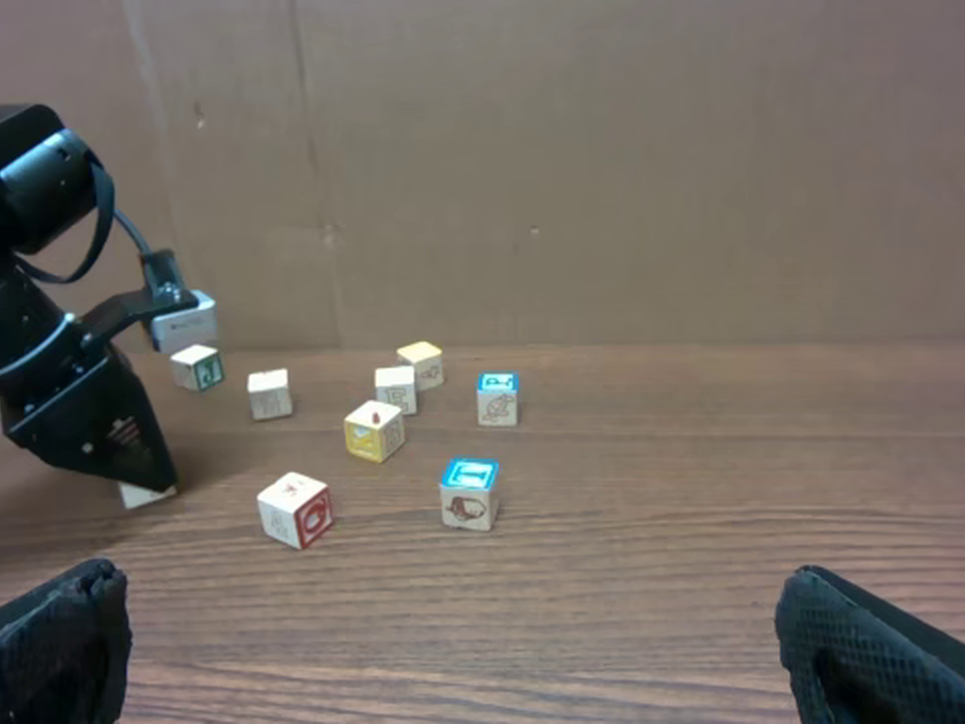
To head to the wooden cube at pixel [294, 501], should the green-faced cube at pixel [196, 381] move down or up in the image?
1. up 2. down
2
To end up at the wooden cube at pixel [294, 501], does the green-faced cube at pixel [196, 381] have to move farther from the camera or closer to it?
1. closer 2. farther
1
Toward which side of the frame must the wooden cube at pixel [294, 501] be moved to get to the bee cube at pixel [467, 489]? Pick left or right.
1. right 2. left
1
Is the width of the wooden cube at pixel [294, 501] under 70 millimetres?
1. No 2. Yes
2
For the green-faced cube at pixel [196, 381] to end up horizontally centred in the image, which way sideways does it need to move?
1. left 2. right
2
